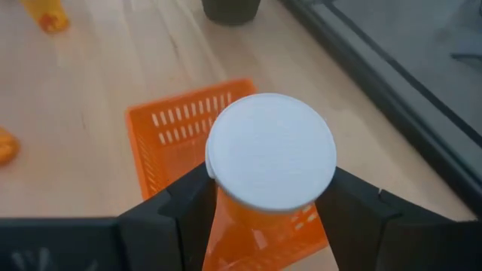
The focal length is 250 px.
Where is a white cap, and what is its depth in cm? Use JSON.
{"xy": [272, 150], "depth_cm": 8.8}
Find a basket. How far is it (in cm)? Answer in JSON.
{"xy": [169, 123], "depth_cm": 22.4}
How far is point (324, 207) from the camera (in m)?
0.091
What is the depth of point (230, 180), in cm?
8.3
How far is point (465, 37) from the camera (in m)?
1.684
